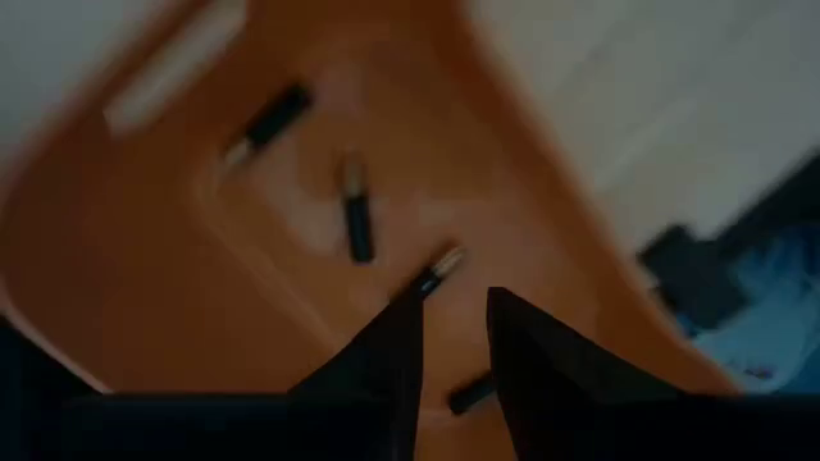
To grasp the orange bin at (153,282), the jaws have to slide left.
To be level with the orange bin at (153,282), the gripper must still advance 3.4 centimeters.
